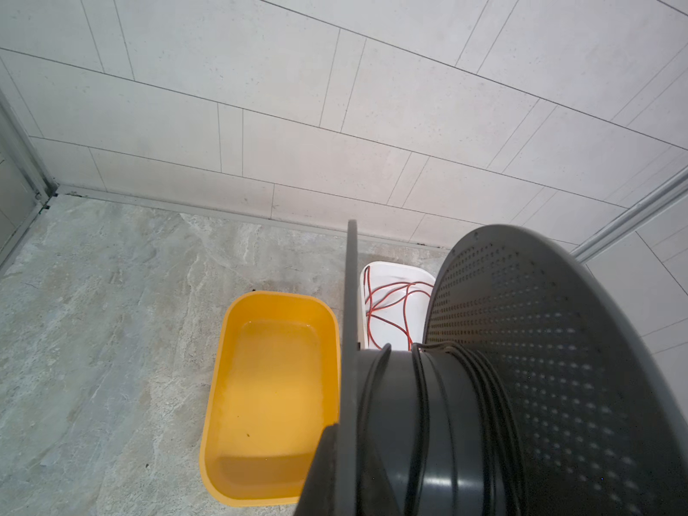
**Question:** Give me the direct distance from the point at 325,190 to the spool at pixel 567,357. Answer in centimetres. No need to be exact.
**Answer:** 54 centimeters

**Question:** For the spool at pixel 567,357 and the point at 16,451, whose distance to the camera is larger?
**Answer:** The point at 16,451

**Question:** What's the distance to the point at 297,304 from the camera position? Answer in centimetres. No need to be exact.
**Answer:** 45 centimeters

